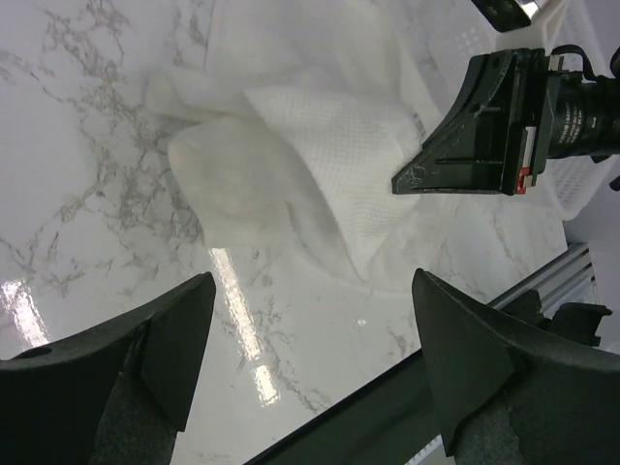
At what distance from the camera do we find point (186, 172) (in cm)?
35.4

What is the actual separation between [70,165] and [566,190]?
2.111ft

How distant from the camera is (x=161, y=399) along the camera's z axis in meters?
0.098

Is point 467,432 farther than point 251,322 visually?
No

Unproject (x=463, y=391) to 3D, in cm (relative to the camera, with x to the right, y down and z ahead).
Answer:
(3.9, 4.1, 9.9)

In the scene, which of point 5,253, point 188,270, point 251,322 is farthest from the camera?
point 251,322

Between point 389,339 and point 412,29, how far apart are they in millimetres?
426

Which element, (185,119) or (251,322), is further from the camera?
(251,322)

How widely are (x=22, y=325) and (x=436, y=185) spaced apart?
0.343 meters

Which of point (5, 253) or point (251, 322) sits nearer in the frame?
point (5, 253)

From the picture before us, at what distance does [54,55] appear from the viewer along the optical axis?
0.316m

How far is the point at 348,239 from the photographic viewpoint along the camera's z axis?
0.292 metres

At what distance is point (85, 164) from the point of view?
325 mm

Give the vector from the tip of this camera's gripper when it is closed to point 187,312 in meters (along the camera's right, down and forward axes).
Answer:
(-0.038, 0.006, -0.031)

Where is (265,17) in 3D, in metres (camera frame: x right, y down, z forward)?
(-0.055, -0.238, 0.415)

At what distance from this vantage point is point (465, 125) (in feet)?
0.894

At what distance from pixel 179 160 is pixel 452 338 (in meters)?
0.307

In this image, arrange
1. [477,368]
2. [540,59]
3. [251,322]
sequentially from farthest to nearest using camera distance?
1. [251,322]
2. [540,59]
3. [477,368]

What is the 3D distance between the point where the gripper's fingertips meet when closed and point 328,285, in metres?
0.299

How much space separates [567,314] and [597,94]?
34.5cm

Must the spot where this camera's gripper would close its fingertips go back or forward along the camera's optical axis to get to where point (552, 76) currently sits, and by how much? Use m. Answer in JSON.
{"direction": "forward", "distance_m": 0.096}

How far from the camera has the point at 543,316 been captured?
2.066ft

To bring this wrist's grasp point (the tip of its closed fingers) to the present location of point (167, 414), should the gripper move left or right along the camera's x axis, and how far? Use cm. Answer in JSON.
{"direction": "left", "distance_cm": 3.9}

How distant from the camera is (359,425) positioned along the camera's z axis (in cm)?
45.5

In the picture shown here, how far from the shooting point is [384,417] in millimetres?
473

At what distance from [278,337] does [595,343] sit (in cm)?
38.6

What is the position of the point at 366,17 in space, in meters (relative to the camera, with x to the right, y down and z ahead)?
(0.066, -0.279, 0.487)
